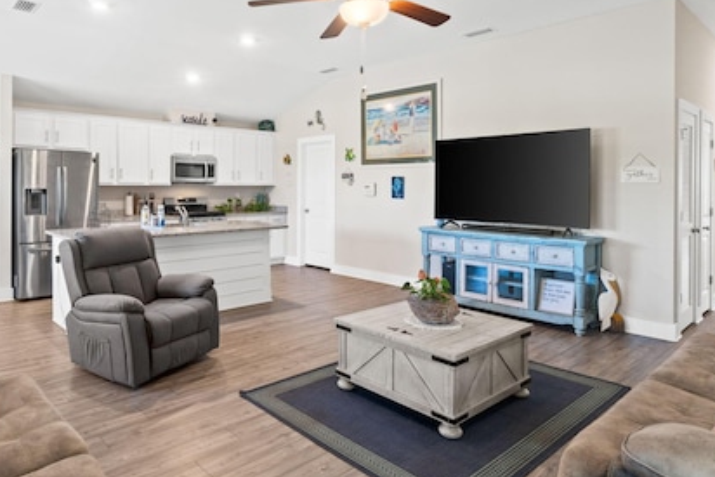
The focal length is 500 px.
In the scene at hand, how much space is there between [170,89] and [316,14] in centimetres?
274

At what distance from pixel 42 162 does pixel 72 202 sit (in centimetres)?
56

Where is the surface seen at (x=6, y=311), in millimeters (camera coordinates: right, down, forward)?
(-3599, 750, 4754)

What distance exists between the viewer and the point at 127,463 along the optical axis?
7.66 ft

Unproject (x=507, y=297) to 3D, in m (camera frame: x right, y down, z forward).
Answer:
(1.42, 0.55, 5.09)

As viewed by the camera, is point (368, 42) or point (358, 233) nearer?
point (368, 42)

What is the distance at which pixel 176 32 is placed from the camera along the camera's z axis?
472 centimetres

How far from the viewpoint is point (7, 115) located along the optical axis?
4974mm

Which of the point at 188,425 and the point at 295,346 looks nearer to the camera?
the point at 188,425

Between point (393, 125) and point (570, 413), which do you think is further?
point (393, 125)

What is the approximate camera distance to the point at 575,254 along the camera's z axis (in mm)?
4586

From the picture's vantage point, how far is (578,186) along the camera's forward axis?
4.69 meters

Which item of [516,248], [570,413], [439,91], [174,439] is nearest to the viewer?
[174,439]

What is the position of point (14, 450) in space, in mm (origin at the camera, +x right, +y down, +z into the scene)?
(-1127, 693, 1569)

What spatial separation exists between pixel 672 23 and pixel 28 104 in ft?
22.4

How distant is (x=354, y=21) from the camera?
9.13 ft

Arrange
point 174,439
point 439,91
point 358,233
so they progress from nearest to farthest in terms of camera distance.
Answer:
point 174,439
point 439,91
point 358,233

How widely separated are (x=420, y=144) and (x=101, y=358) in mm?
4234

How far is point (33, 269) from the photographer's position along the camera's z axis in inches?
204

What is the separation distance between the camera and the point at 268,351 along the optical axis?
3873 millimetres

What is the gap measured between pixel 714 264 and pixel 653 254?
5.72ft

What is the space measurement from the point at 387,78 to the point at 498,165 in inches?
79.9

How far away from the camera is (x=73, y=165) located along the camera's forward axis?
17.7 ft
